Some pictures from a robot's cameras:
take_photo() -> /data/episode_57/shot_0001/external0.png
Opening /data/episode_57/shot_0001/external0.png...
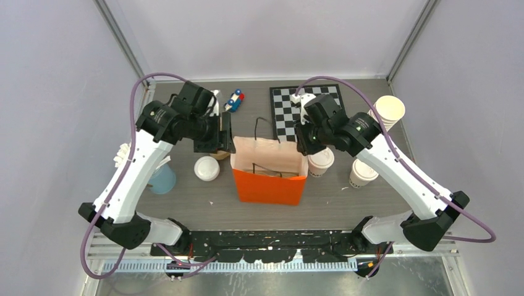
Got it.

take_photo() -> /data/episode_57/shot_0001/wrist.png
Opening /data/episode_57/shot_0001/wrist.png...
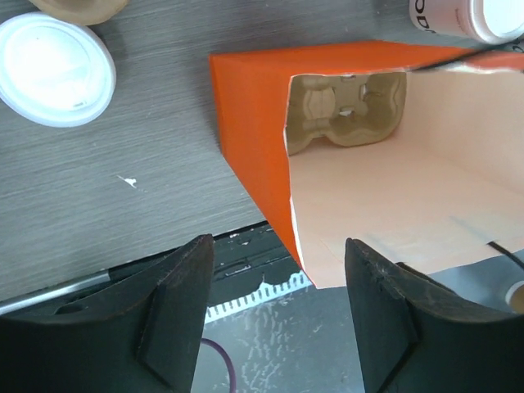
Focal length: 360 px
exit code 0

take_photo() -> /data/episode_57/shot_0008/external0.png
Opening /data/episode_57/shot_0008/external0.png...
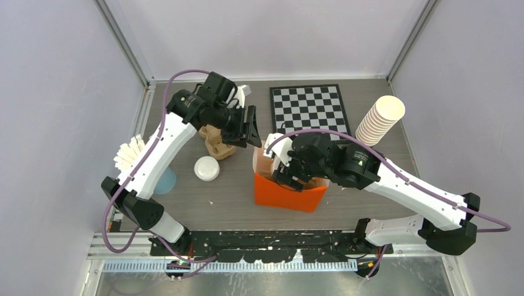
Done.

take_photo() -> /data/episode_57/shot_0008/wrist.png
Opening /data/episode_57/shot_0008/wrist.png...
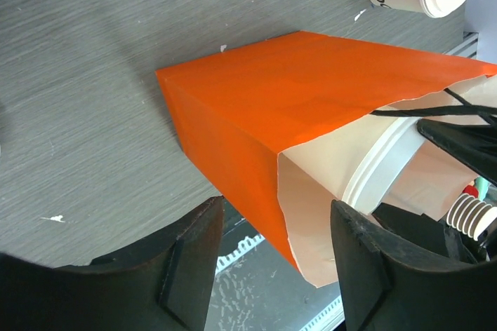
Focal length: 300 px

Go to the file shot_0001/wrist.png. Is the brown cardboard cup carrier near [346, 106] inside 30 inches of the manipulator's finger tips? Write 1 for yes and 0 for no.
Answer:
1
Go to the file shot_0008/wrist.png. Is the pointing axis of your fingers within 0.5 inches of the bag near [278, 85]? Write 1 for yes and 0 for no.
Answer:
0
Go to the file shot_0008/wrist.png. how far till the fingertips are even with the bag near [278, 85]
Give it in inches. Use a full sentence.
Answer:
The approach-axis offset between the TCP and the bag near [278, 85] is 5.3 inches.
